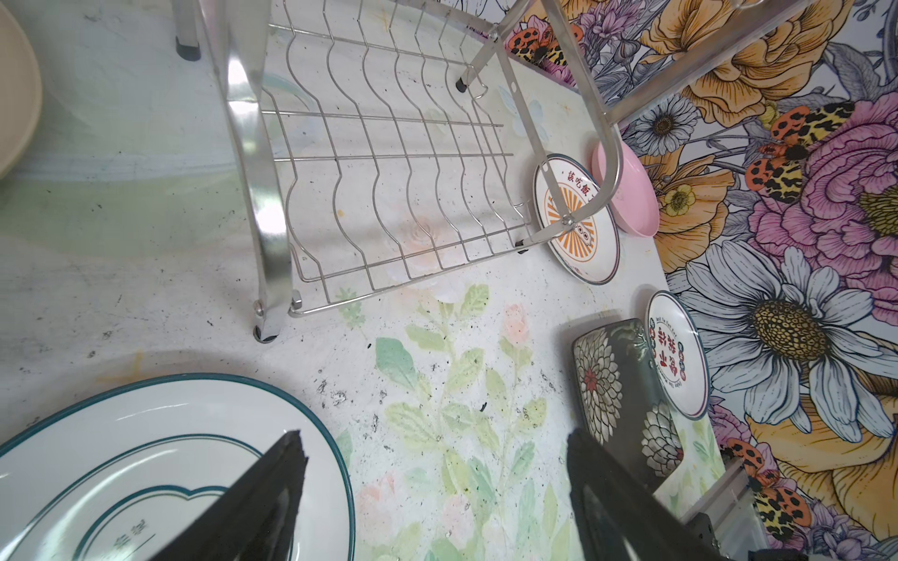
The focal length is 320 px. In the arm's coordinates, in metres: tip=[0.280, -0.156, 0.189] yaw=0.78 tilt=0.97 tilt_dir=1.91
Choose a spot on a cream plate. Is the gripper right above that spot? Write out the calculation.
Cream plate: pixel (113, 472)
Spot straight below the gripper: (317, 426)
Gap right in the image ≈ -0.102 m
Gap up in the image ≈ -0.020 m
Image right, in the arm's axes = (cos(yaw), sin(yaw)) = (cos(0.78), sin(0.78)) = (0.711, 0.703)
Image up, in the arm's axes = (-sin(yaw), cos(yaw)) = (-0.703, 0.711)
Move = gap right × image right + gap up × image up = -0.102 × (0.711, 0.703) + (-0.020) × (-0.703, 0.711) = (-0.058, -0.086) m
New position = tip + move = (0.280, -0.156) + (-0.058, -0.086) = (0.222, -0.242) m
Distance to move = √((-0.058)² + (-0.086)²) = 0.104 m
Lined up (within 0.02 m)? 0.104 ≥ 0.02, so no
